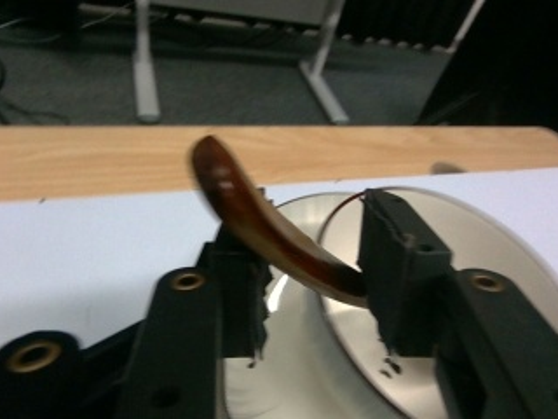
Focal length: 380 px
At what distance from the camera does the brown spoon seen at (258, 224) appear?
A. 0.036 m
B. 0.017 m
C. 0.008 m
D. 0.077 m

D.

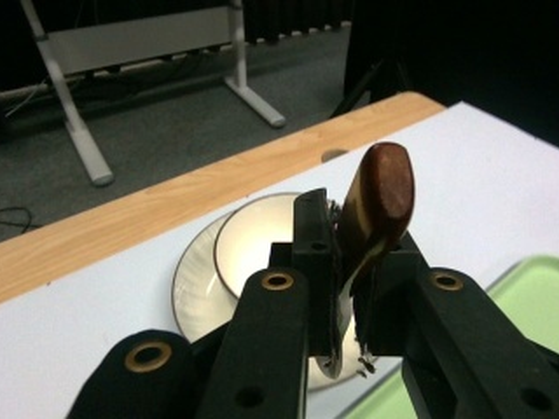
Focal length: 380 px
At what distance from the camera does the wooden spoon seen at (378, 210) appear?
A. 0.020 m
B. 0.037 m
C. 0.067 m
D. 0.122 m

C.

